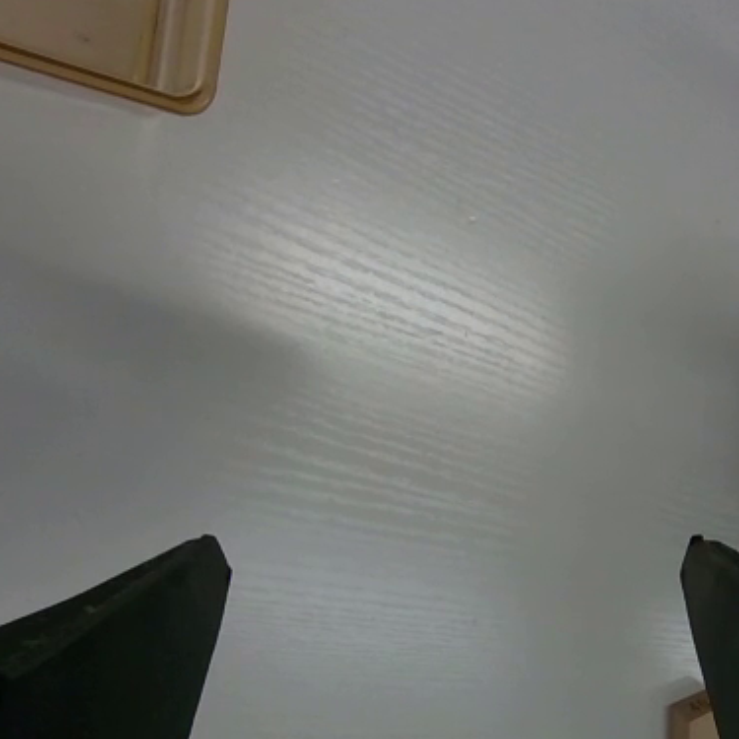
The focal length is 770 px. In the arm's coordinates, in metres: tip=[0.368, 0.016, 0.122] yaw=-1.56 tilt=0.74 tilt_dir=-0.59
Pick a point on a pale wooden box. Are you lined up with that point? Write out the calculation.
Pale wooden box: at (85, 26)
Going straight down, the gripper lands at: (295, 432)
Offset right in the picture ≈ -0.046 m
Offset up in the picture ≈ 0.113 m
Picture right, in the arm's axes = (cos(yaw), sin(yaw)) = (cos(-1.56), sin(-1.56)) = (0.011, -1.000)
Picture up, in the arm's axes = (-sin(yaw), cos(yaw)) = (1.000, 0.011)
Move = offset right · picture right + offset up · picture up = -0.046 · (0.011, -1.000) + 0.113 · (1.000, 0.011) = (0.112, 0.047) m
Goal = tip + move = (0.368, 0.016) + (0.112, 0.047) = (0.480, 0.063) m
Length of the move = √(0.112² + 0.047²) = 0.121 m
Lined up (within 0.02 m)? 0.121 ≥ 0.02, so no
